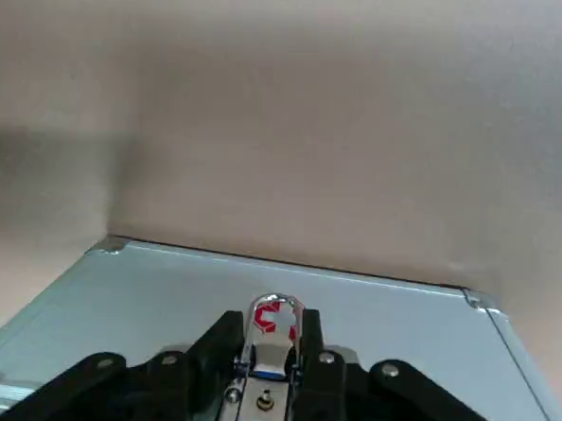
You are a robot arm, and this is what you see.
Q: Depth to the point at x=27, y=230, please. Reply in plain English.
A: The point at x=27, y=230 has a depth from the camera of 9.7 in.
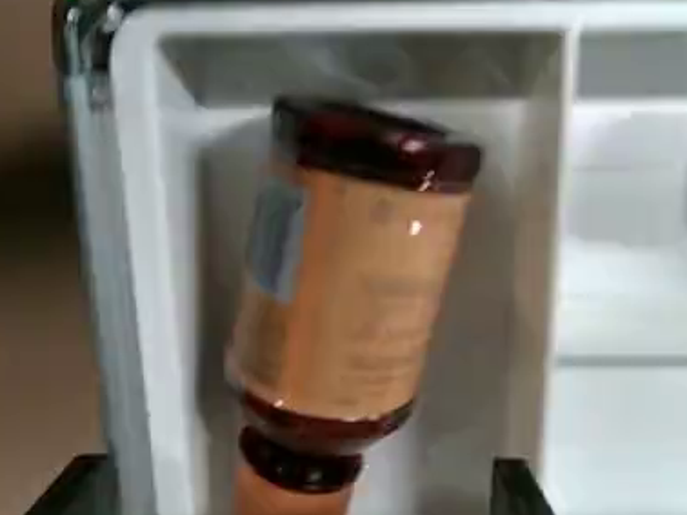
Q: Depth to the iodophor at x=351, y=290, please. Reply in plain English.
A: The iodophor at x=351, y=290 has a depth from the camera of 5.3 in.
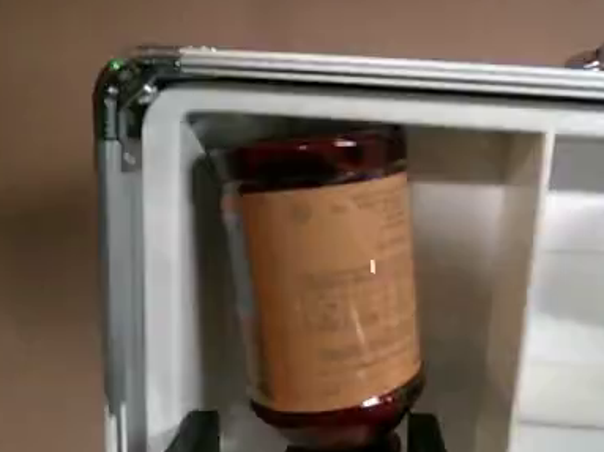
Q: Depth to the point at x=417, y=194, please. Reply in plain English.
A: The point at x=417, y=194 has a depth from the camera of 6.3 in.
